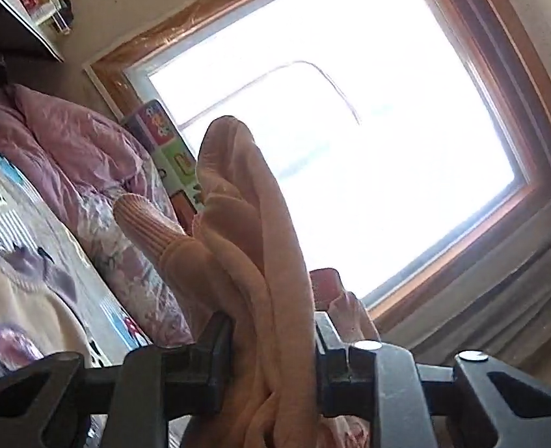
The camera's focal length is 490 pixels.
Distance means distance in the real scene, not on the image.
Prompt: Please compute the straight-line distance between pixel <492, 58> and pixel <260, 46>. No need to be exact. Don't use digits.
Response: Four feet.

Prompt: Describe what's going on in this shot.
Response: A piece of brownish-pink cloth is bunched up in front of the camera, above black gripper parts at the bottom edge. Behind it is crumpled floral fabric in muted purple, along with a pale sheet with a floral print. A very bright, washed-out window fills much of the background, and the view is tilted.

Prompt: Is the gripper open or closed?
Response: It's hard to tell, because the cloth hides the area where the jaws would meet.

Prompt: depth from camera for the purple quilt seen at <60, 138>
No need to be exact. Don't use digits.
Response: Five feet.

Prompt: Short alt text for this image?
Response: Bunched cloth at a gripper, bright window behind

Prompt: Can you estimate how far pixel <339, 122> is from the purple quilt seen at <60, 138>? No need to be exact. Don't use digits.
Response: Four feet.

